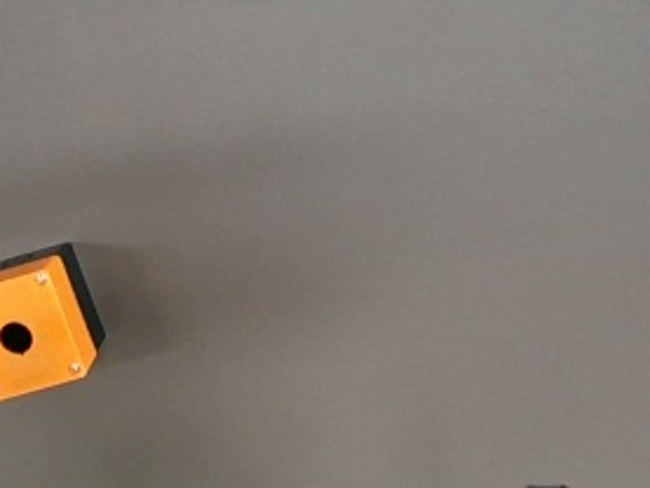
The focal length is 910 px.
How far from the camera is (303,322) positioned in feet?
2.157

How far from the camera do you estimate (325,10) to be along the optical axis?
1.937 feet

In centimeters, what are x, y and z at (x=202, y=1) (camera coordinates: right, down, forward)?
(-8.1, -16.0, 58.8)

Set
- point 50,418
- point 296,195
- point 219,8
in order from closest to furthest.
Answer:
point 219,8
point 296,195
point 50,418

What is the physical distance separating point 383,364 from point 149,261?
18.4cm

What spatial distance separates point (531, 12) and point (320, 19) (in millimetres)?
140

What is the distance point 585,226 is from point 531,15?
0.153 m

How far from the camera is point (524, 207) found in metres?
0.634

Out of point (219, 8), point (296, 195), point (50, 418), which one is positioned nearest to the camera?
point (219, 8)

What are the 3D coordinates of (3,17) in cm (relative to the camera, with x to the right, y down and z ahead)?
(-21.3, -15.0, 58.9)

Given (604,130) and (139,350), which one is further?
(139,350)

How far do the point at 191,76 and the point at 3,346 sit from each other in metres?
0.215

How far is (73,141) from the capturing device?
615 mm

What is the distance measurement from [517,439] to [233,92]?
331 millimetres

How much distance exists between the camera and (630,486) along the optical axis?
0.702 m

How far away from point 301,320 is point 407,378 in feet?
0.293

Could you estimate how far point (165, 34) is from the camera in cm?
59.4

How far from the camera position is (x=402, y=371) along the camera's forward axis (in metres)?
0.670

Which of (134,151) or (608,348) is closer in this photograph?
(134,151)

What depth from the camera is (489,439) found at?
0.688 m

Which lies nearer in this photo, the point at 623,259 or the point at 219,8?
the point at 219,8

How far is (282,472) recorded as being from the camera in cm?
69.3

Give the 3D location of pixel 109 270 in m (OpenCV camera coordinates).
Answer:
(-0.152, 0.018, 0.643)
